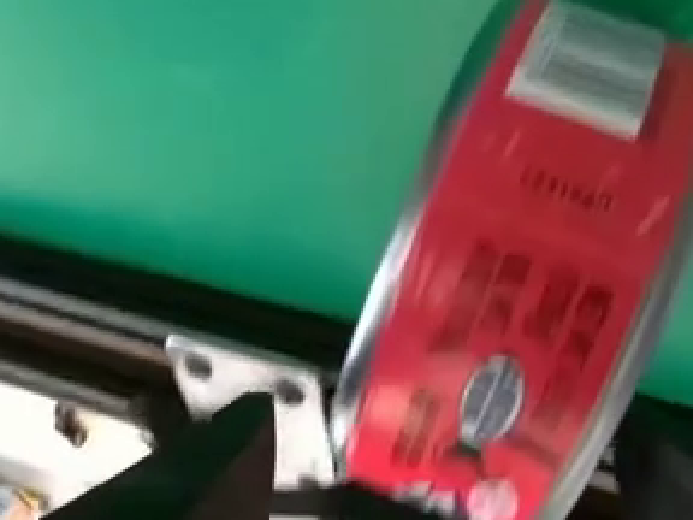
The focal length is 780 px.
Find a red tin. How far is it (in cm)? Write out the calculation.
Position in the image: (532, 261)
Edge pixels: (405, 214), (663, 320)
Size in the image = sqrt((663 - 405)**2 + (320 - 214)**2) = 279 px
Actual size ~ 3.3 cm
Depth = focal length * actual size / size in the image = 780 * 3.3 / 279 = 9.2 cm
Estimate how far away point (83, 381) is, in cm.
29.8
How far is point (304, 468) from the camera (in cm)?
24.9
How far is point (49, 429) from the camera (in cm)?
35.7
